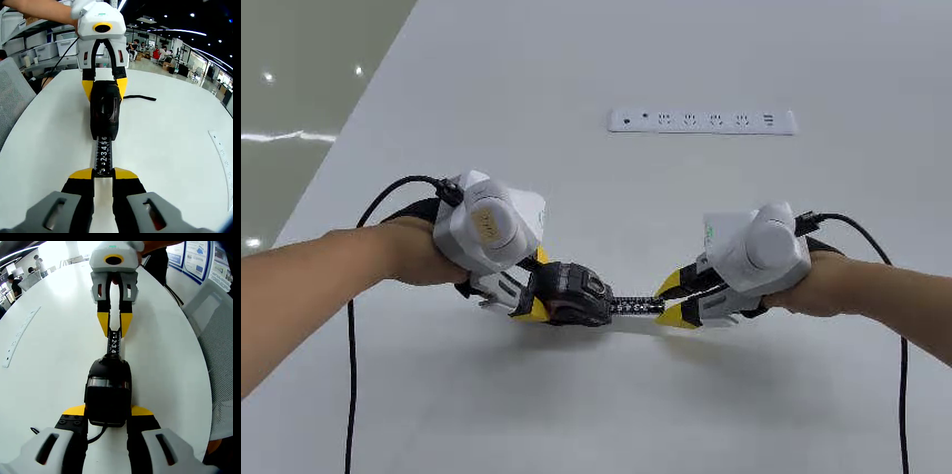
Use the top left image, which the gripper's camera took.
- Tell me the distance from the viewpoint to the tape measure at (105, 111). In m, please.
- That's 0.147 m.
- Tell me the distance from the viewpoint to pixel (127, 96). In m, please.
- That's 0.288 m.
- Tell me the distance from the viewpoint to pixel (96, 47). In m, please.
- That's 0.158 m.
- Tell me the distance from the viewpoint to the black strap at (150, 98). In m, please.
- That's 0.297 m.
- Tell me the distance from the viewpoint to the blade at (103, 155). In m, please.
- That's 0.128 m.
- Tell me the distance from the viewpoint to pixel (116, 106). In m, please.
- That's 0.150 m.
